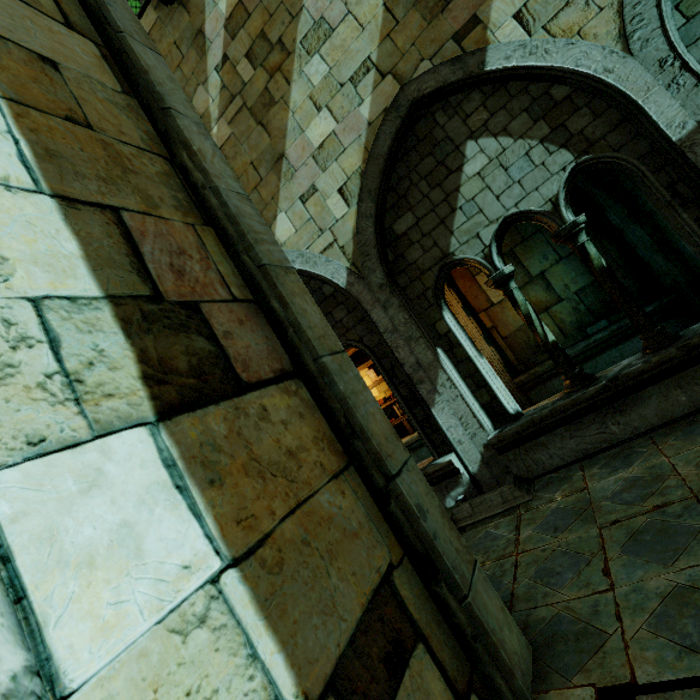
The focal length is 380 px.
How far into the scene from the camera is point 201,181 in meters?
2.90

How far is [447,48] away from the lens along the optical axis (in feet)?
17.0

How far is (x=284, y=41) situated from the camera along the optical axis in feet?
20.4

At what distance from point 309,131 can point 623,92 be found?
4.29 metres

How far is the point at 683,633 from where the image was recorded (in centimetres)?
229

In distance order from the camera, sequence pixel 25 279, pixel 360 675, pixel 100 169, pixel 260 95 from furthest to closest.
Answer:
pixel 260 95 → pixel 100 169 → pixel 360 675 → pixel 25 279

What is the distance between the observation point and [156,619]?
1.32 meters

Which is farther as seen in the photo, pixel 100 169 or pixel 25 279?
pixel 100 169

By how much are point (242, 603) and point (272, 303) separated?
70.6 inches

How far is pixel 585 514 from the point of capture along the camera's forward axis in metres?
3.93

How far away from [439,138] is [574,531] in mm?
5124

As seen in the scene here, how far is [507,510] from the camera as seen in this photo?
4.91 m

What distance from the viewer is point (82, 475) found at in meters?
1.37

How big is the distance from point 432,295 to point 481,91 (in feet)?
9.19

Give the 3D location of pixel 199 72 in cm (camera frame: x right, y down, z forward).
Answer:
(-286, -530, 709)

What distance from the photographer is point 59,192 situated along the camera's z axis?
1972 mm

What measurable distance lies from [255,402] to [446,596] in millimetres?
1679

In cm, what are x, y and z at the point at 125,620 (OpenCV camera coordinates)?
(-73, 87, 125)

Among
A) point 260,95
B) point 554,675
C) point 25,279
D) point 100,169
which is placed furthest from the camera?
point 260,95

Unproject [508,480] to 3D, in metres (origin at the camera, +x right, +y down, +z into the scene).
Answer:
(2.12, 1.73, 5.23)

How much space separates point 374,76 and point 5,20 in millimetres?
4636

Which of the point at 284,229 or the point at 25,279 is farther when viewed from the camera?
the point at 284,229

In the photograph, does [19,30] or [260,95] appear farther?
[260,95]
